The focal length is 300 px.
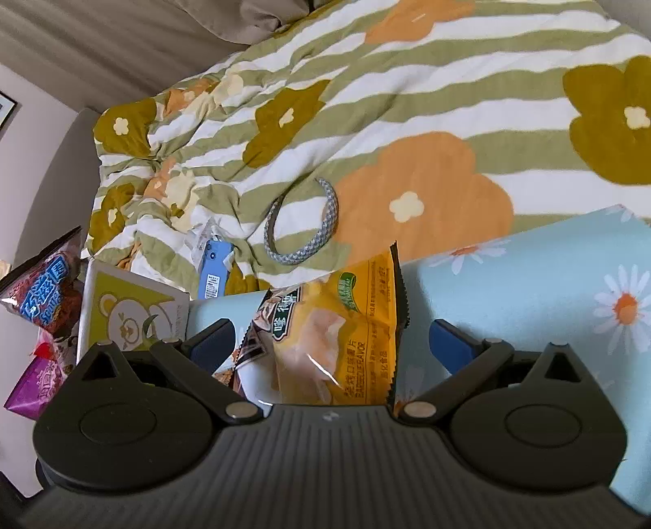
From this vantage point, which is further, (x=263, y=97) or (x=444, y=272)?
(x=263, y=97)

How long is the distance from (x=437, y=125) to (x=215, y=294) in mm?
490

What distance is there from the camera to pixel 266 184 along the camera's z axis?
556 mm

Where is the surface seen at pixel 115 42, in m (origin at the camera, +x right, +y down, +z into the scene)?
(-0.934, -0.920, 0.821)

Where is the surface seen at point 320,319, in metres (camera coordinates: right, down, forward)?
(-0.004, 0.028, 0.125)

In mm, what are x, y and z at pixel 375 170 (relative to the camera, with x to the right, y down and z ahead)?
(71, -129, 456)

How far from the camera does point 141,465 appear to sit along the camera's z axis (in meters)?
0.035

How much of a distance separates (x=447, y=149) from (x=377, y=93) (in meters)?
0.180

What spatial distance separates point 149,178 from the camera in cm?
95.2

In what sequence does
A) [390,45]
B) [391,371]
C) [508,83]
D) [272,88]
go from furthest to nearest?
[272,88] > [390,45] > [508,83] > [391,371]

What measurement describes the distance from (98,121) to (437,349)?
132.9 cm

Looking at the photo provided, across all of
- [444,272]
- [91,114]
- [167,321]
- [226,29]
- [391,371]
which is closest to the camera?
[391,371]

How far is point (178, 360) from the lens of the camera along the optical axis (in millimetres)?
76

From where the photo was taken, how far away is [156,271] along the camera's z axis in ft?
2.082

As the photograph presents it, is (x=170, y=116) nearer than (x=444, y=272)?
No

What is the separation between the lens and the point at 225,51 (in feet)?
3.377

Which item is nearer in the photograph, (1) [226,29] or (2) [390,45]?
(2) [390,45]

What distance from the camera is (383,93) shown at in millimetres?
485

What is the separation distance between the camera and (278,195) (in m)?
0.544

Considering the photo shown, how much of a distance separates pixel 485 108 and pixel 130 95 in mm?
1542

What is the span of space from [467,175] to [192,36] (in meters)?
1.219

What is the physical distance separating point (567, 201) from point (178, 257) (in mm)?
728

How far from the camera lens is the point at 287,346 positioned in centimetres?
12.4
